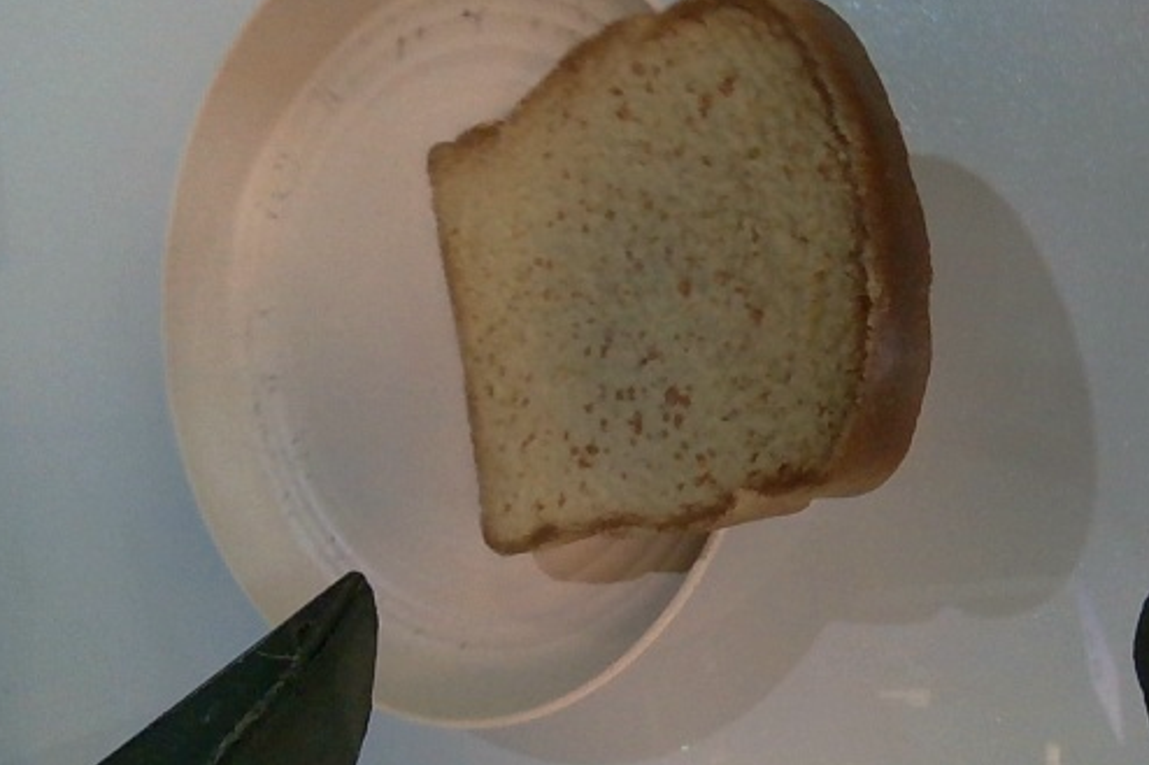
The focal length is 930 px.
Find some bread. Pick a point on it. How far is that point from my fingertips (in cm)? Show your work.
Where the fingertips would meet: at (752, 614), depth ≈ 10.0 cm
Bread: at (682, 242), depth ≈ 18.4 cm
Forward = object depth - fingertip depth = 18.4 - 10.0 = 8.4 cm
Right of the fingertips ≈ -0.7 cm
Down from the fingertips ≈ -5.5 cm
Total distance = sqrt(forward^2 + right^2 + down^2) = sqrt(8.4^2 + (-0.7)^2 + (-5.5)^2) = 10.1 cm
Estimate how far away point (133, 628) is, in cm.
38.8
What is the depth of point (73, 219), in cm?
39.8
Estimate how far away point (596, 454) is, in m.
0.210
